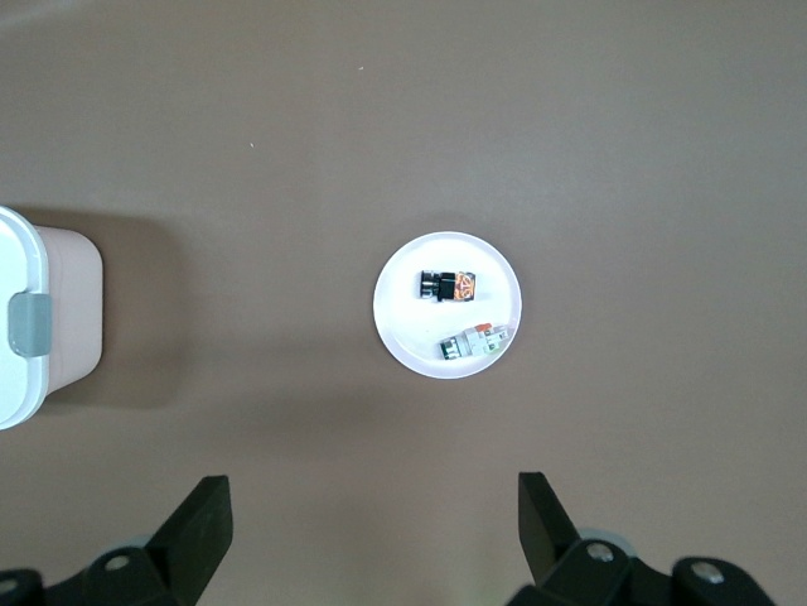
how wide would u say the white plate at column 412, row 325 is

roughly 186 millimetres

